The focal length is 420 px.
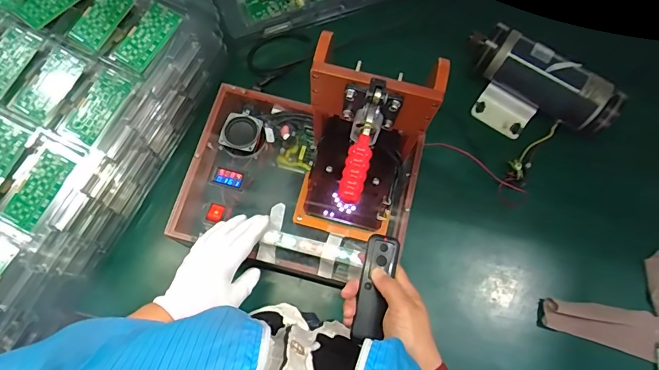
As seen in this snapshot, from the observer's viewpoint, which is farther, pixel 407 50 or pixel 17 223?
pixel 407 50

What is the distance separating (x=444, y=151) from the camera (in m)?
0.68

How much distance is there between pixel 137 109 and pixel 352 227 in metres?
0.32

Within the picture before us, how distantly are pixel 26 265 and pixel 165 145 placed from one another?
23.8 cm

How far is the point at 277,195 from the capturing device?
616 mm

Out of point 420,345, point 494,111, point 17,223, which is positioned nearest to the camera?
point 420,345

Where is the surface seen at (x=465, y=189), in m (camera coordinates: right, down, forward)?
(0.212, 0.008, 0.660)

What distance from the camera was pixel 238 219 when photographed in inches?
21.47

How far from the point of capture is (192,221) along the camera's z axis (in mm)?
594

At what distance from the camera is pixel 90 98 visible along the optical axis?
532 mm

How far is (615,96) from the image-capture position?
0.61 metres

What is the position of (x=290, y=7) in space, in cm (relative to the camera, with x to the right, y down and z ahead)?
(-6.6, -30.3, 71.8)

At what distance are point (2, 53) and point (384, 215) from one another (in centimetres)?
53.3

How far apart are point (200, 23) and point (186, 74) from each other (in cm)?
7.4

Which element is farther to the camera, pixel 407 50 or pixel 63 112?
pixel 407 50

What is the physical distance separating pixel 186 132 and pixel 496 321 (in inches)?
21.96

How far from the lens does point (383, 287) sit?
43.6 centimetres

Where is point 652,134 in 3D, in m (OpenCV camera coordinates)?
(0.535, -0.084, 0.697)

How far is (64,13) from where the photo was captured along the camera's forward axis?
0.56 meters

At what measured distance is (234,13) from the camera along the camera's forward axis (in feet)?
2.33

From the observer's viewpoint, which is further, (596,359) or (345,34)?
(345,34)

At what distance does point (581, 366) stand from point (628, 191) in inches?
11.20

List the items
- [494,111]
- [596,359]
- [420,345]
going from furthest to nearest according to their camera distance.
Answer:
[494,111]
[596,359]
[420,345]
